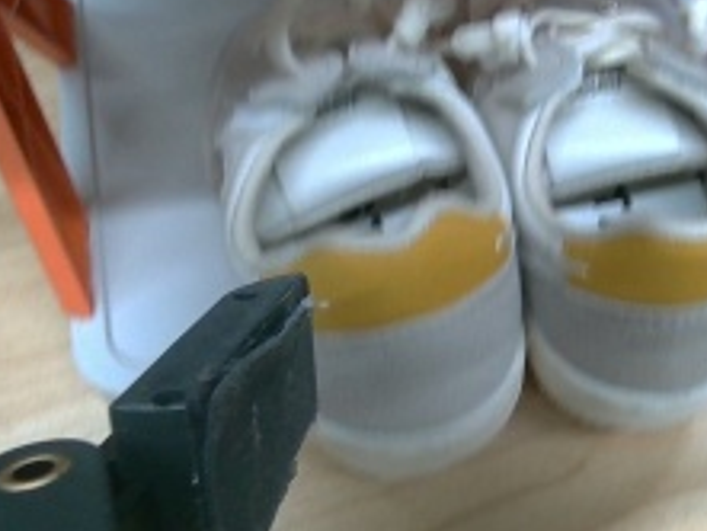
Which is nearer to us in this shot, the spot at [177, 7] or the spot at [596, 263]?
A) the spot at [177, 7] B) the spot at [596, 263]
Answer: B) the spot at [596, 263]
How far does the shoes seen at [507, 267] lie from the point of view of this shot?
A) 8 centimetres B) 3 centimetres C) 5 centimetres D) 14 centimetres
Answer: D) 14 centimetres
Now find how far the spot at [596, 263] is from the spot at [177, 7].
A) 39 centimetres B) 68 centimetres C) 22 centimetres
Answer: C) 22 centimetres
